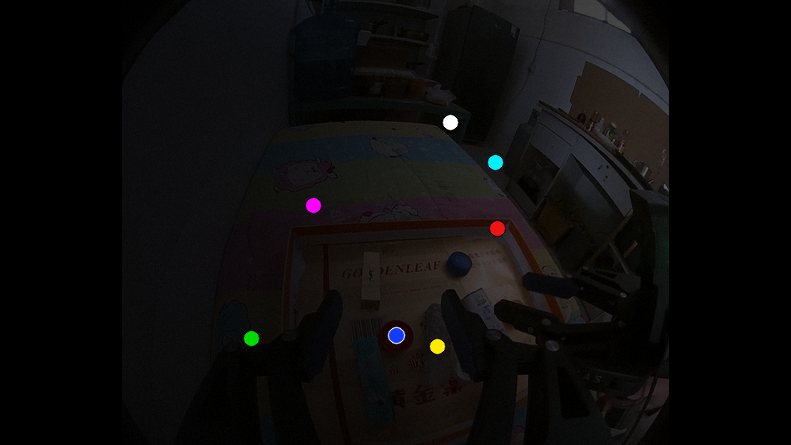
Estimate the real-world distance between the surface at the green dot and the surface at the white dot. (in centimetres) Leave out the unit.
211.4
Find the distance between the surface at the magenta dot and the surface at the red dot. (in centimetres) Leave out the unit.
27.1
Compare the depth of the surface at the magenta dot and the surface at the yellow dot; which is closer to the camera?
surface at the yellow dot
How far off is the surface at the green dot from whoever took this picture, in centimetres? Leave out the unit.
15.6
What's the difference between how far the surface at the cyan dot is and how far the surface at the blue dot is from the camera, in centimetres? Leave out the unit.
158.2
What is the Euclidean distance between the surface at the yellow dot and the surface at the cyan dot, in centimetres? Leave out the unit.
203.2
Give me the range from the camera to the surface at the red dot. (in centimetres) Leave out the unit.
28.5
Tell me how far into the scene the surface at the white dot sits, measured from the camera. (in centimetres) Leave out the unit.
174.1
